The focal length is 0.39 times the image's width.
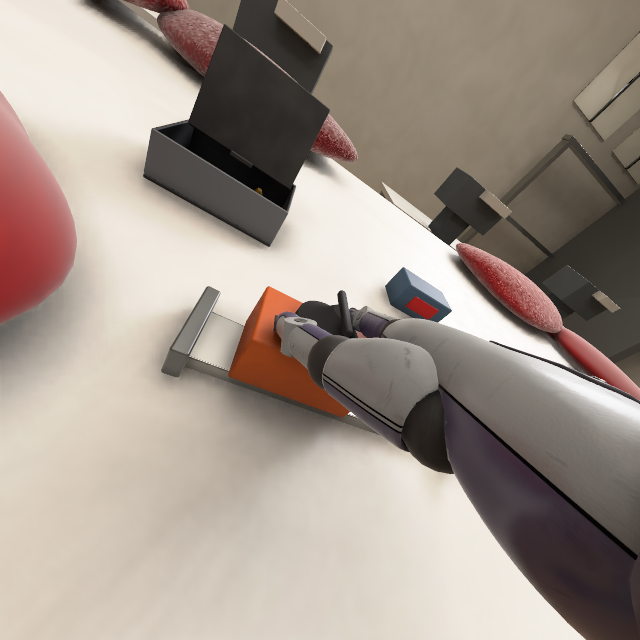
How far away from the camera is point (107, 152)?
30.2 cm

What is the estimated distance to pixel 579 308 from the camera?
7.922ft

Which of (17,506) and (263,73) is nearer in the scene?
(17,506)

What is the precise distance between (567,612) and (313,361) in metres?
0.09

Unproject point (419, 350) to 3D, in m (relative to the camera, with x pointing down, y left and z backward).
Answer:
(0.010, -0.033, -0.089)

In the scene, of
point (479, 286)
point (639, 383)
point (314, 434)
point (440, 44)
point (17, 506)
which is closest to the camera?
point (17, 506)

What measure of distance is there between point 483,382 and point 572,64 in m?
4.64

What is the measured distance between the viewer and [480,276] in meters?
0.99

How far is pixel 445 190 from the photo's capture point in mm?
2078

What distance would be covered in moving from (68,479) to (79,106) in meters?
0.43

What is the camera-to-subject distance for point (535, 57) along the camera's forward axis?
279.1cm

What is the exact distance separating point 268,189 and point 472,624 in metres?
0.51

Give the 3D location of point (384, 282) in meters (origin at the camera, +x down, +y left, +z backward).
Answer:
(-0.072, -0.123, -0.517)

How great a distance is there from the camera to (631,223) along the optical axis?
330.4 centimetres

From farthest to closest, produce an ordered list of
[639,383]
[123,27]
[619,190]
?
[619,190], [639,383], [123,27]

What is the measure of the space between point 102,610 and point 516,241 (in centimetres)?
519.1

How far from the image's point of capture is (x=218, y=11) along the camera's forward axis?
262.4cm

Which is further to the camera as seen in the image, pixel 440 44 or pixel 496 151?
pixel 496 151

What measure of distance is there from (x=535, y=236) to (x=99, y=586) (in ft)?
17.42

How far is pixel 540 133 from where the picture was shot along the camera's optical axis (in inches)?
126.38

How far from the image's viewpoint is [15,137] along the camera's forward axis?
0.469ft

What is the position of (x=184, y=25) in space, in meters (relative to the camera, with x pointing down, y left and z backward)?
(-0.734, 0.338, -0.673)

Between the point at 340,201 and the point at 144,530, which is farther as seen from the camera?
the point at 340,201
